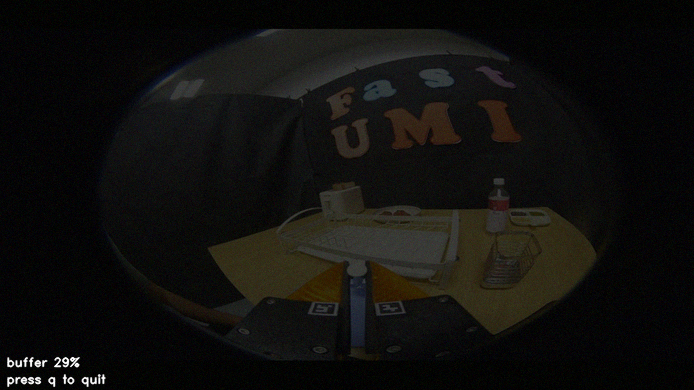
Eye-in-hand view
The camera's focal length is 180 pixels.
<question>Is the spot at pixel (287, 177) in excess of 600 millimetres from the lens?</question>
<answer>yes</answer>
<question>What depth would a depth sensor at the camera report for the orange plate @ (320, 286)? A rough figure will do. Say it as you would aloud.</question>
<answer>ninety-six millimetres</answer>
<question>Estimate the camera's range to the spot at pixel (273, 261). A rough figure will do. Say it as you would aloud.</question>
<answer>four hundred thirty-two millimetres</answer>
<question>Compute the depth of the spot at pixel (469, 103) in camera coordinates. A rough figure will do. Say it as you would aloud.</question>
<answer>five hundred forty-nine millimetres</answer>
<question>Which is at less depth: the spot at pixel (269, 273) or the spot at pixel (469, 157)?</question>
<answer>the spot at pixel (269, 273)</answer>
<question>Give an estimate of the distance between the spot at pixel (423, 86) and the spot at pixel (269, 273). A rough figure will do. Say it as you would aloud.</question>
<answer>one thousand fifty-two millimetres</answer>
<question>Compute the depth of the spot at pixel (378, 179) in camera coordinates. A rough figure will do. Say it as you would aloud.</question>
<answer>nine hundred twenty-five millimetres</answer>
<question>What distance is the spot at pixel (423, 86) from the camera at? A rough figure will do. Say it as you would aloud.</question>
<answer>six hundred forty-three millimetres</answer>
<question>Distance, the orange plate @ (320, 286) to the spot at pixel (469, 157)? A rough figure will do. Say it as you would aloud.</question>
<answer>eight hundred six millimetres</answer>
